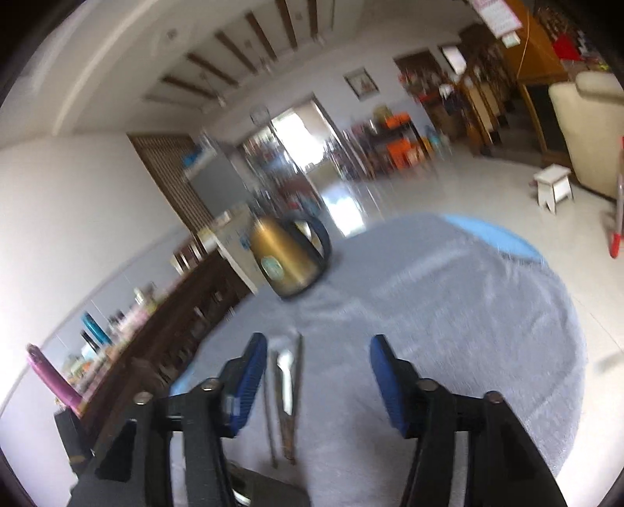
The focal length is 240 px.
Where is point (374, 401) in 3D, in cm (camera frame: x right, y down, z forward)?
(7.4, 15.9, 26.7)

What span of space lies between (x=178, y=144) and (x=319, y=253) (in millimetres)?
3658

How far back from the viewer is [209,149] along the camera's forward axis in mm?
2508

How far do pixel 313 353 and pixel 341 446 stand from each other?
0.190m

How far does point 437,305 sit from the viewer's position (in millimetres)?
329

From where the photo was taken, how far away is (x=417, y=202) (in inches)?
87.30

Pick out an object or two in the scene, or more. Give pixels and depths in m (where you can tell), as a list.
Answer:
- white stool (553, 187)
- spoon (286, 378): 0.387 m

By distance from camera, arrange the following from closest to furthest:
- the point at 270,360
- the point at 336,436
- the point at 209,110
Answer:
the point at 336,436 < the point at 270,360 < the point at 209,110

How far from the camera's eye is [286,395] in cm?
35.3

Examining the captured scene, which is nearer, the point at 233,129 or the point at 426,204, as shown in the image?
the point at 426,204

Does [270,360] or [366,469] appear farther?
[270,360]

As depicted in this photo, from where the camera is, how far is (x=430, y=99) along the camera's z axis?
340.8cm

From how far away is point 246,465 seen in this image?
264mm

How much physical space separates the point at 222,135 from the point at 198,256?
3.760m

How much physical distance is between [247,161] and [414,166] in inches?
107.00

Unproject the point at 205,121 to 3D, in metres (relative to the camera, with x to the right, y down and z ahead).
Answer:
(-2.015, -2.810, 3.363)

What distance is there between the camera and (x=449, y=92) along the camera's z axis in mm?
1826

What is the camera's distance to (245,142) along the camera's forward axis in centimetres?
402.2
